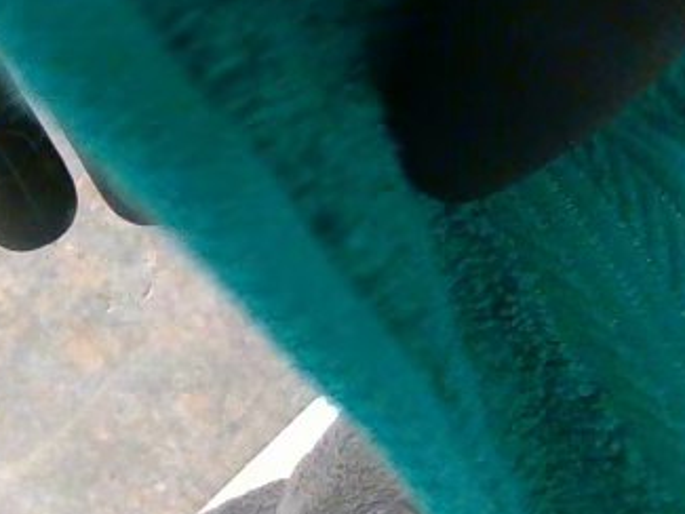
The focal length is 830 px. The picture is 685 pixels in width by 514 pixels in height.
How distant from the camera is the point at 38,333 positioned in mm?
576

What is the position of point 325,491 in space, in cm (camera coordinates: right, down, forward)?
(-0.7, 9.4, 33.6)

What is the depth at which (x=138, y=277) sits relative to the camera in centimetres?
59.2

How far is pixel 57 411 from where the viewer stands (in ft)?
1.928

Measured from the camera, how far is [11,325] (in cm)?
57.0

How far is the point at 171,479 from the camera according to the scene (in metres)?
0.620

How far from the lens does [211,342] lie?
615mm

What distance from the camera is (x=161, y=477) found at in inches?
24.30

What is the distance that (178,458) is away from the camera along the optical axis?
0.619 m

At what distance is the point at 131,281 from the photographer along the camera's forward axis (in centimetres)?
59.1
